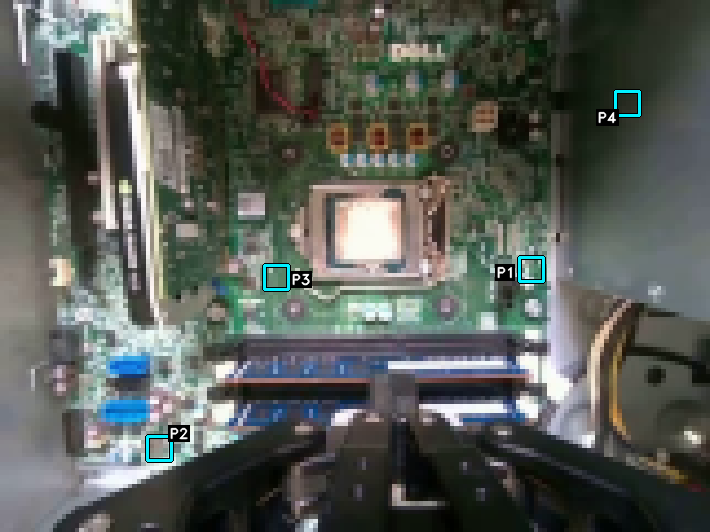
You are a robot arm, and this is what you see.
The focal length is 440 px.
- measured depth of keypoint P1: 21.6 centimetres.
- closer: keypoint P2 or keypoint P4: Keypoint P4.
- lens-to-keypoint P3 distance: 21.7 centimetres.
